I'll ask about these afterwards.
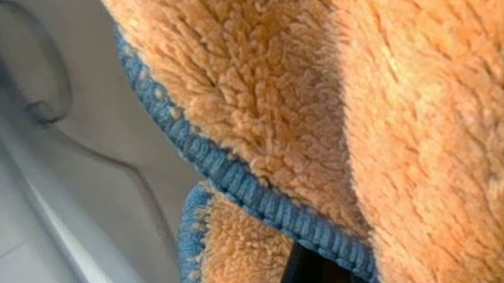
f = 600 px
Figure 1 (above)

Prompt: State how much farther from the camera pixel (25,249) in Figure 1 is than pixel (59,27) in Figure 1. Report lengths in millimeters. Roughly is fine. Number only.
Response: 1265

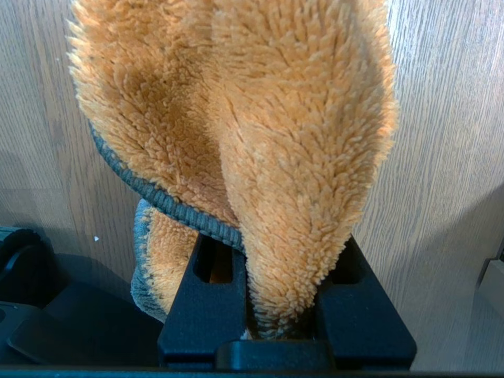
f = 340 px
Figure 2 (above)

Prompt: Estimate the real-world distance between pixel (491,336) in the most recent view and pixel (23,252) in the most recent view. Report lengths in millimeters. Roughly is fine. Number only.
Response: 748

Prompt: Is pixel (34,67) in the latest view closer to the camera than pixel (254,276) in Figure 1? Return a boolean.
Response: False

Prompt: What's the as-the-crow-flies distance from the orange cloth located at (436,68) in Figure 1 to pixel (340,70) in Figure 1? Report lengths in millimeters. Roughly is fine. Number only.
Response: 15

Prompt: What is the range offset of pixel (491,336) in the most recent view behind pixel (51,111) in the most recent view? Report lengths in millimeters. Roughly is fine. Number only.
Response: 178

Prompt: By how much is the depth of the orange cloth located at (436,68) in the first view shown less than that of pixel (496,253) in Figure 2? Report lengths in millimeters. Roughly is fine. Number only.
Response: 444

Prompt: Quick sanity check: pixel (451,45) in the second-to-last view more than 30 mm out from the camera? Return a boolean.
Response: True

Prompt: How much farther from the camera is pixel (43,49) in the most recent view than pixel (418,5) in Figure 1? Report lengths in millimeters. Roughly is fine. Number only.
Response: 315

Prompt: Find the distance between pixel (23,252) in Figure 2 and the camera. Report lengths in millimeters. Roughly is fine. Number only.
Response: 428

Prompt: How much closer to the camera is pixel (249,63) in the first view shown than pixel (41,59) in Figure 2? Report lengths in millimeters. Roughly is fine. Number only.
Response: 308

